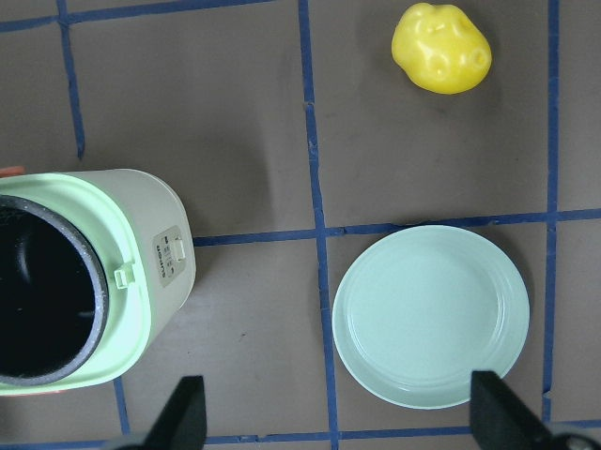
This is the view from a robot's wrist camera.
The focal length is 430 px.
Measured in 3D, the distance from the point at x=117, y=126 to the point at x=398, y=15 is 30.2 centimetres.
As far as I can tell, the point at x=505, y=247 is 45.0 centimetres from the camera.
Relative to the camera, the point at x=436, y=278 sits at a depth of 45.2 centimetres.
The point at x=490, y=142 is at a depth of 43.2 centimetres.
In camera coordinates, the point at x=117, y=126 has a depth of 45.0 centimetres.
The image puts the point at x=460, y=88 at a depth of 39.4 centimetres.
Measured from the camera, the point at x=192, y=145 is 44.9 centimetres away.
